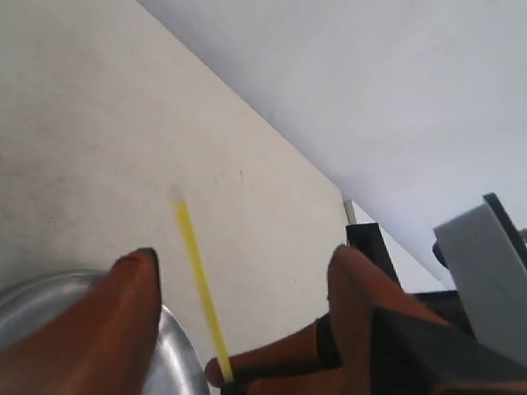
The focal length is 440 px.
[request] How should I move — left/right, up/down — so the gripper aims at the plate at x=11, y=315, in inches? Reply in plain English.
[reply] Translate 5.9 in left and 4.7 in down.
[request] would 3 in of forward travel leave the gripper short of the plate at x=11, y=315
[reply] Yes
